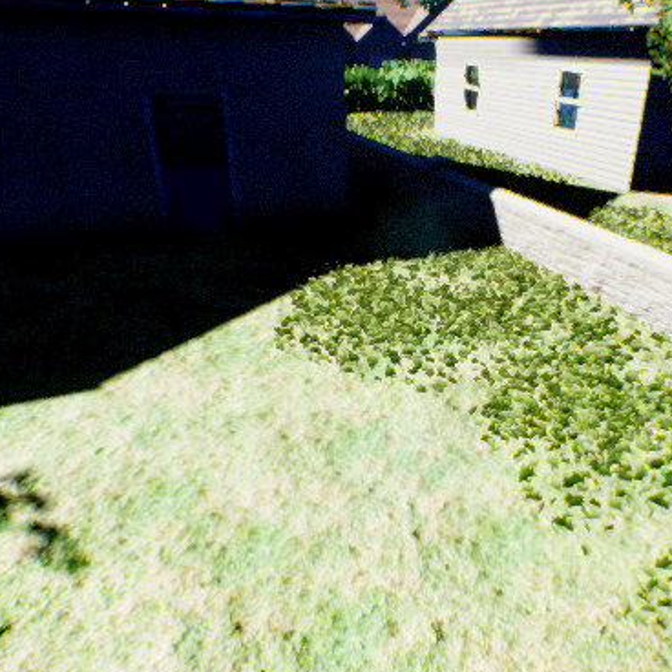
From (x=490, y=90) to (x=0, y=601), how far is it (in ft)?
58.6

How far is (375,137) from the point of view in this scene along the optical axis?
2072 cm

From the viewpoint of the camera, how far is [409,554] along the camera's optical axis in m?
3.73

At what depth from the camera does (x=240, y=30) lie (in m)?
9.30

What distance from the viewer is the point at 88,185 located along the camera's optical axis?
31.6ft

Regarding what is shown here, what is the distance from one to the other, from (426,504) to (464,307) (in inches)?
138

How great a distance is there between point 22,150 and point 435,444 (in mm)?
7810

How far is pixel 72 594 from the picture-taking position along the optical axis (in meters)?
3.69

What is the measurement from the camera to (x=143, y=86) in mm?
9283

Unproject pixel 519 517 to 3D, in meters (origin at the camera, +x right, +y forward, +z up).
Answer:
(1.29, 3.93, -1.27)

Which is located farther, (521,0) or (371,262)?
(521,0)

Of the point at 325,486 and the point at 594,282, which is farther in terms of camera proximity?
the point at 594,282

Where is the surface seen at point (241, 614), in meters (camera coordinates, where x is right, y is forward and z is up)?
(-0.51, 3.45, -1.59)

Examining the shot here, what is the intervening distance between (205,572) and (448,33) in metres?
19.1

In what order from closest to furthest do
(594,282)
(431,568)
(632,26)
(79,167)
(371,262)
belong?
(431,568), (594,282), (371,262), (79,167), (632,26)

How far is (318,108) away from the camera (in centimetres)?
1010

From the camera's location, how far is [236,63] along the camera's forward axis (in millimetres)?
9479

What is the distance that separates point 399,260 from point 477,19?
12974mm

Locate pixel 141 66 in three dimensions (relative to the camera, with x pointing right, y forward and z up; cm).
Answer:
(-280, 916, 400)

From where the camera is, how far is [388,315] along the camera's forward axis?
6.99 meters

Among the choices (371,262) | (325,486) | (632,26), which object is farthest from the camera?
(632,26)

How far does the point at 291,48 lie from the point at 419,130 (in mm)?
13955
